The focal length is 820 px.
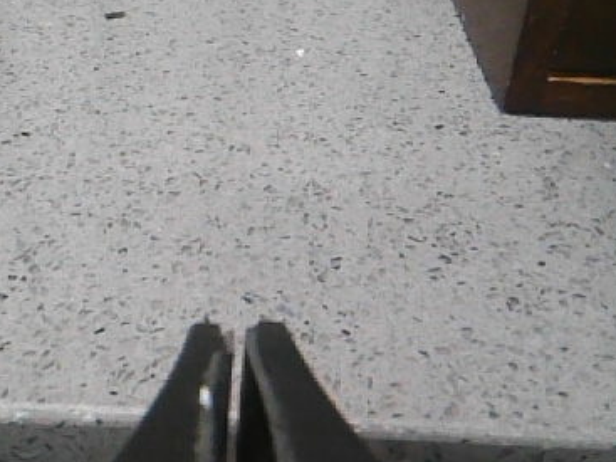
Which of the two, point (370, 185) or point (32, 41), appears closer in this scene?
point (370, 185)

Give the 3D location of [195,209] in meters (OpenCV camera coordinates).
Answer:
(-0.030, -0.006, 0.223)

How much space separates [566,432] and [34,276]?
0.405 ft

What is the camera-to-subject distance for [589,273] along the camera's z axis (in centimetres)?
21.4

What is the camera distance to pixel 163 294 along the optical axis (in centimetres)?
19.8

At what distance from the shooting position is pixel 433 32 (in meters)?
0.31

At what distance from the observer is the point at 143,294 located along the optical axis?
0.20 m

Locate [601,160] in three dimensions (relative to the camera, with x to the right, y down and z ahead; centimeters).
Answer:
(8.6, -2.1, 25.2)

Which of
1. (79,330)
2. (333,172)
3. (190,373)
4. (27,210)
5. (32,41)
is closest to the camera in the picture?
(190,373)

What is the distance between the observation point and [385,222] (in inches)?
8.81

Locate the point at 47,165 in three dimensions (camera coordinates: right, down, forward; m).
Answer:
(-0.075, -0.019, 0.234)

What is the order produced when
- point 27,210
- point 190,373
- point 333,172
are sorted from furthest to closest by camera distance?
point 333,172 > point 27,210 > point 190,373

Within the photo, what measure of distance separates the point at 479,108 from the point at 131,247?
12.6cm

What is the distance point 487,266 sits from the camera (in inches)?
8.42

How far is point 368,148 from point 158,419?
172 mm

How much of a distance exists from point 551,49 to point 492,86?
28mm

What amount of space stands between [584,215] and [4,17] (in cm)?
21.8

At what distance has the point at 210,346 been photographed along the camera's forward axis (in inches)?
4.12

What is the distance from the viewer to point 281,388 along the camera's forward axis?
0.09m

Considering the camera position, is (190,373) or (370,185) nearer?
(190,373)

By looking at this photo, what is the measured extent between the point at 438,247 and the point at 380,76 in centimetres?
8.9

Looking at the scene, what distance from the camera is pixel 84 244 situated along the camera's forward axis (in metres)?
0.21

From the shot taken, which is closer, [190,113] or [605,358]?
[605,358]
